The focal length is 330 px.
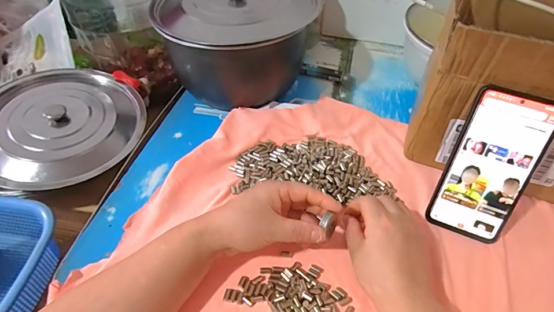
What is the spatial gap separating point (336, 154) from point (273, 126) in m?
0.100

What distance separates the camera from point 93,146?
46.8 cm

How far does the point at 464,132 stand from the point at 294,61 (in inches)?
10.43

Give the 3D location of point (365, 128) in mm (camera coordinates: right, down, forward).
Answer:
(130, -40, 488)

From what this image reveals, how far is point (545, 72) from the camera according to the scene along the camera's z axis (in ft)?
0.969

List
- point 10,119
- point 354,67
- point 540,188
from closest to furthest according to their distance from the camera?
point 540,188
point 10,119
point 354,67

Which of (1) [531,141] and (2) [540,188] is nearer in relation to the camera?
(1) [531,141]

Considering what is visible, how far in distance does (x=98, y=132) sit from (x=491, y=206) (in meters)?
0.507

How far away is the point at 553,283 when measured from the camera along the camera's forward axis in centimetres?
34.1

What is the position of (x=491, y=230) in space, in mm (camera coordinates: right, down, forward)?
(236, 82, 364)

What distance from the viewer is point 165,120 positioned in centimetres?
50.8

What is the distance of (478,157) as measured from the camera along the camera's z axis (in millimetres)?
347

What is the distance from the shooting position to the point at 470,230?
1.216 feet

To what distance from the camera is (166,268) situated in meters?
0.294

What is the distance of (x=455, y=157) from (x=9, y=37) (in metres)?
0.808

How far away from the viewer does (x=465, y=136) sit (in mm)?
345

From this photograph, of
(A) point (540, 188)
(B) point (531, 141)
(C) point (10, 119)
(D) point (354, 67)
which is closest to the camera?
(B) point (531, 141)

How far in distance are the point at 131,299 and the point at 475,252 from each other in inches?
13.70

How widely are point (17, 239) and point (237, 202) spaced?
1.122 ft

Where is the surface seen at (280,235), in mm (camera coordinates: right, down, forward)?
(3, 75, 316)

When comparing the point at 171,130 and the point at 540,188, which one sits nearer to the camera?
the point at 540,188

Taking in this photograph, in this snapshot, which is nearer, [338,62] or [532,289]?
[532,289]

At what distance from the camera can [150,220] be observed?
384 millimetres
